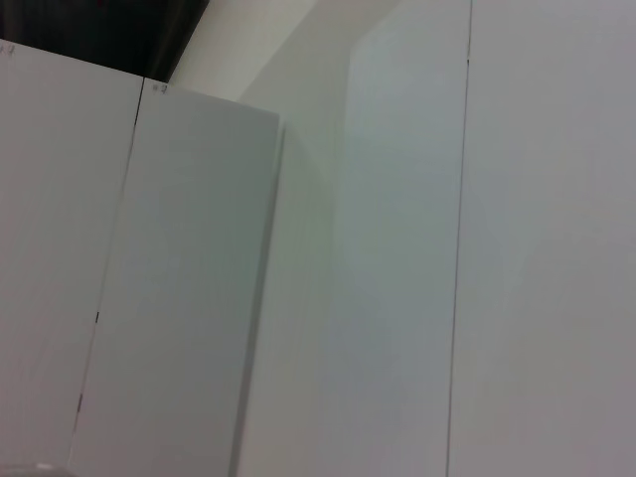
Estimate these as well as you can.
What's the distance from my viewpoint to the spot at (167, 250)? Tell me briefly.
50.3 inches.
camera to the spot at (518, 197) distance pls
Tell me briefly.
Its depth is about 26.3 inches.
What's the distance to the spot at (97, 291) from the camera position? Tell me briefly.
About 48.4 inches.
